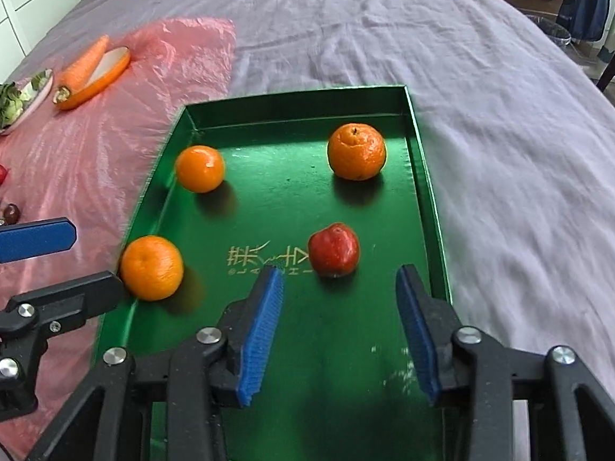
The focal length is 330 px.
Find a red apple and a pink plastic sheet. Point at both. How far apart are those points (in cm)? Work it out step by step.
Red apple: at (334, 248), depth ~ 19.1 cm
Pink plastic sheet: at (80, 163), depth ~ 28.5 cm
Difference across the image ~ 29.6 cm
Depth difference = 28.5 - 19.1 = 9.4 cm
Total distance = sqrt(difference across the image**2 + depth difference**2) = sqrt(29.6**2 + 9.4**2) = 31.1 cm
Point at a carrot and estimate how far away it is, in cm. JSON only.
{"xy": [115, 60], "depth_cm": 45.0}
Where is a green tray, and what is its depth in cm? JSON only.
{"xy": [340, 418], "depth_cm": 15.0}
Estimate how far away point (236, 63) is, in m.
0.389
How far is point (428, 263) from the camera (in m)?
0.205
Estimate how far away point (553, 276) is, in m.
0.181
